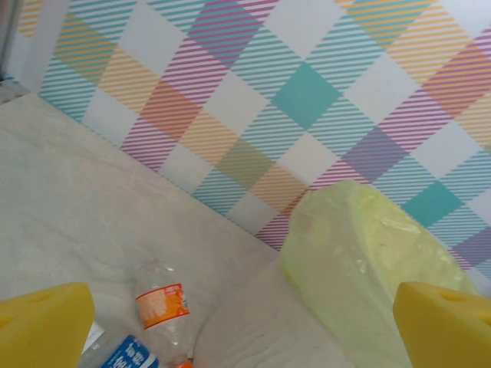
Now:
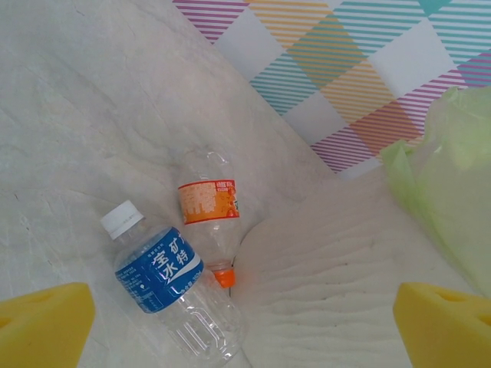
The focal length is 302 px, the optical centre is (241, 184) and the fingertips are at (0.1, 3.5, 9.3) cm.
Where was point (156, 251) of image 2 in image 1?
[115, 358]
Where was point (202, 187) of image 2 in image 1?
[153, 295]
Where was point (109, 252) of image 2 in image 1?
out of view
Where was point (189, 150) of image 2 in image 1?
[141, 265]
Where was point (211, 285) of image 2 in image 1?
out of view
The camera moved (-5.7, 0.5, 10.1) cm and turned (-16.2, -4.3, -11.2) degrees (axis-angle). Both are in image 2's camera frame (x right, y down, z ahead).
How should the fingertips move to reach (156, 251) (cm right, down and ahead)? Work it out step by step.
Same point in image 1: (115, 358)
Lens distortion: small, but the shift is too small to rely on once the turn is undone
Depth by eye ≈ 23.7 cm
Right of the camera = (x - centre x) · depth / focal length = (156 - 241) · 23.7 / 302 = -6.7 cm
Down from the camera = (y - centre y) · depth / focal length = (251 - 184) · 23.7 / 302 = 5.3 cm
Offset = (right, down, depth) - fingertips = (-6.7, 5.3, 23.7) - (0.1, 3.5, 9.3) = (-6.8, 1.8, 14.4) cm
If I closed now, would that point be between the fingertips? no
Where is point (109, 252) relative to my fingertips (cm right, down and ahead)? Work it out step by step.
Same point in image 1: out of view, so can't triangulate
Depth by eye ≈ 27.3 cm
Right of the camera = (x - centre x) · depth / focal length = (109 - 241) · 27.3 / 302 = -11.9 cm
Down from the camera = (y - centre y) · depth / focal length = (252 - 184) · 27.3 / 302 = 6.1 cm
Offset = (right, down, depth) - fingertips = (-11.9, 6.1, 27.3) - (0.1, 3.5, 9.3) = (-12.0, 2.6, 18.0) cm
If I closed now, would that point be between the fingertips? no
